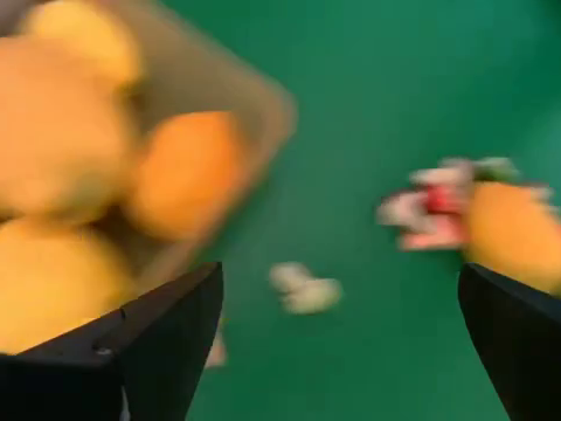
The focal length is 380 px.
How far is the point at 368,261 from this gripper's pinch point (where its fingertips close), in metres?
0.145

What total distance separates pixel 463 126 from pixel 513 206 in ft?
0.303

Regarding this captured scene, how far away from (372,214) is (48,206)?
0.607ft

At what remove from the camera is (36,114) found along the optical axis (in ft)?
0.582

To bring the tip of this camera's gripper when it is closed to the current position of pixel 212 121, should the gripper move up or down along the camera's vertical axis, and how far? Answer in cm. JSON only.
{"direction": "up", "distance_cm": 7.0}

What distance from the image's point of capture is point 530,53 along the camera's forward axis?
31.7cm

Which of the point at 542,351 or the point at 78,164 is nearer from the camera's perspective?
the point at 542,351

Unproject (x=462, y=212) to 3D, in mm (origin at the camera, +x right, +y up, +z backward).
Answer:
(121, -1, -241)

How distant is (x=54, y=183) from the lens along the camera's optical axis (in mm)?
173

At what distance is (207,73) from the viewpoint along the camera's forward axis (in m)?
0.224

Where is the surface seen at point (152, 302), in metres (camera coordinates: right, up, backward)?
(-0.026, -0.019, -0.078)

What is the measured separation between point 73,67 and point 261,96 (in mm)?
96

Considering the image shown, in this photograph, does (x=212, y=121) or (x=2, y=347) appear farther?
(x=212, y=121)

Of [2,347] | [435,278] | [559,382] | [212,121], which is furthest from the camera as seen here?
[435,278]

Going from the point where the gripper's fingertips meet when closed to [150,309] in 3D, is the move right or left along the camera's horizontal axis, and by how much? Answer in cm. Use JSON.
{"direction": "left", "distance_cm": 4.4}

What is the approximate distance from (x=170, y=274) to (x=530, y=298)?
0.148 metres

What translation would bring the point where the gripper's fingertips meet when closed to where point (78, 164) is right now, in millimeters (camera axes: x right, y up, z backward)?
(-109, 41, -68)

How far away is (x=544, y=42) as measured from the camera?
1.058 ft

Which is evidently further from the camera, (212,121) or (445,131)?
(445,131)

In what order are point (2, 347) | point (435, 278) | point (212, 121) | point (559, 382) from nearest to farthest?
point (559, 382) < point (2, 347) < point (212, 121) < point (435, 278)

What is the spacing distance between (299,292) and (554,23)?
34.6 centimetres

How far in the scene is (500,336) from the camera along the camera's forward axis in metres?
0.085

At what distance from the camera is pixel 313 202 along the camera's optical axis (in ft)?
0.840

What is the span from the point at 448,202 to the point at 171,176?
176 millimetres

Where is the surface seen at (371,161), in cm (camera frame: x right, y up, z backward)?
(6.6, 3.5, -26.9)

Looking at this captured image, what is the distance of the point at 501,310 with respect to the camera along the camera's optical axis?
8.4 cm

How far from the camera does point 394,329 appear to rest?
236mm
